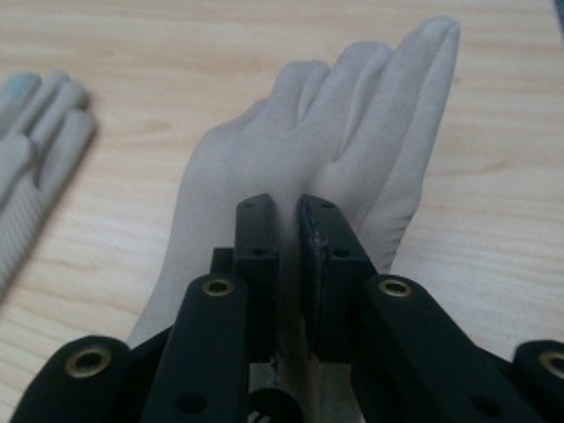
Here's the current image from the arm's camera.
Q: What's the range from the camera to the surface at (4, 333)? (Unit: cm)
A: around 15.8 cm
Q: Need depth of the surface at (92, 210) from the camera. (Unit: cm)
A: around 19.3 cm
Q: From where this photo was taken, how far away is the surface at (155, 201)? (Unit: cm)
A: around 19.5 cm
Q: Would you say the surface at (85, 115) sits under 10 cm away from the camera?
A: no
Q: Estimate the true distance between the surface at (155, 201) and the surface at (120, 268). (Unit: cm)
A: around 3.9 cm
